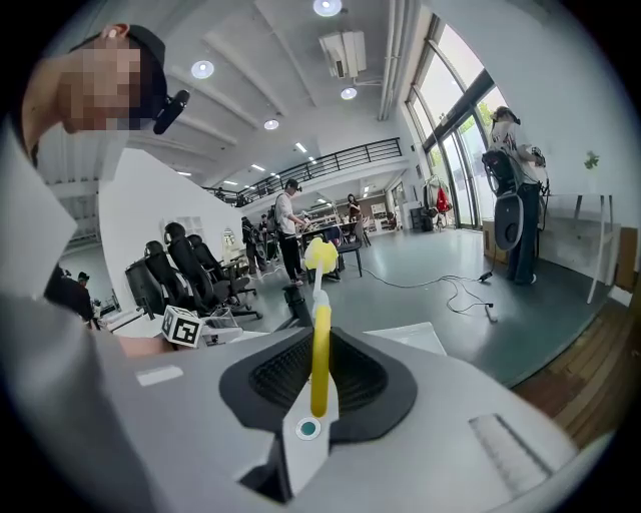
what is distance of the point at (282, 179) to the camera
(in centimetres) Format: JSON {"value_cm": 646}
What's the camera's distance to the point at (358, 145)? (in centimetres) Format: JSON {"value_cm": 500}
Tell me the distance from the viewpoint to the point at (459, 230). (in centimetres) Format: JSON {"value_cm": 308}
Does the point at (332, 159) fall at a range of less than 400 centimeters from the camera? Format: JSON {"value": false}
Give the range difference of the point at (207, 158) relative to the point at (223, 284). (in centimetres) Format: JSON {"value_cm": 436}
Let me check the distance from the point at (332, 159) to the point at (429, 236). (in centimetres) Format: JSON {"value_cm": 446}
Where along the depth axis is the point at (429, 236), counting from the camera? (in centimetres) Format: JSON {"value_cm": 329}
